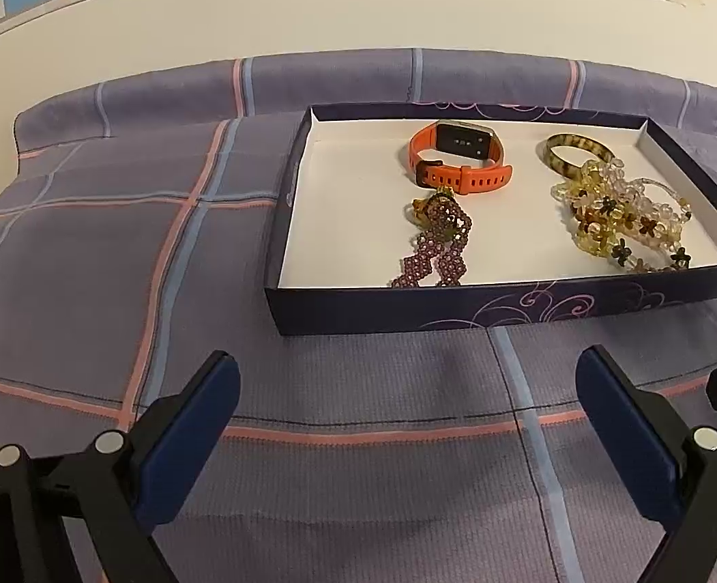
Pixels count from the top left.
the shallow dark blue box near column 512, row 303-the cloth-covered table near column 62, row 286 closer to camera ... the shallow dark blue box
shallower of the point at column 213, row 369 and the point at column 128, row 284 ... the point at column 213, row 369
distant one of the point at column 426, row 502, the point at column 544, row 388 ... the point at column 544, row 388
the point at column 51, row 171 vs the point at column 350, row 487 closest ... the point at column 350, row 487
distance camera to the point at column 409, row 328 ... 18.8 cm
